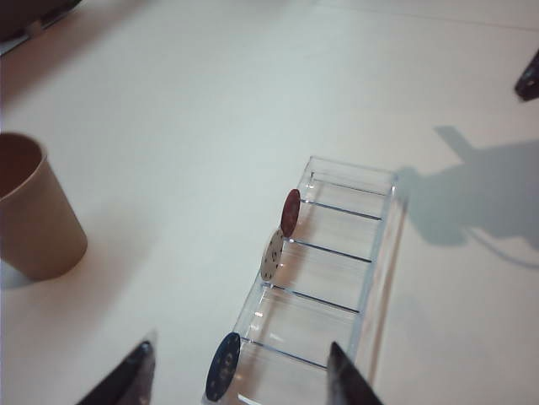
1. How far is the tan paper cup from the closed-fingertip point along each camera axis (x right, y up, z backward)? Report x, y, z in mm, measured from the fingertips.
(-151, 11, -170)
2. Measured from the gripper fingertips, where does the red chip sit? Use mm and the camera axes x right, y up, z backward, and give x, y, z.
(20, 33, -196)
